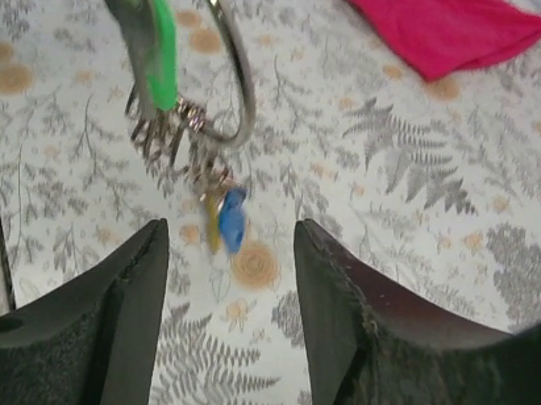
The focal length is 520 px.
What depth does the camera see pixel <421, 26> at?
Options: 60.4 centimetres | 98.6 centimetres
60.4 centimetres
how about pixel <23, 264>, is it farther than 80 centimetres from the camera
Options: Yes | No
No
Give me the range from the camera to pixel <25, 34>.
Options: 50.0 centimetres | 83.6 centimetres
50.0 centimetres
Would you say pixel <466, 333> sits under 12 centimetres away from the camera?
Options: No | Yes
Yes
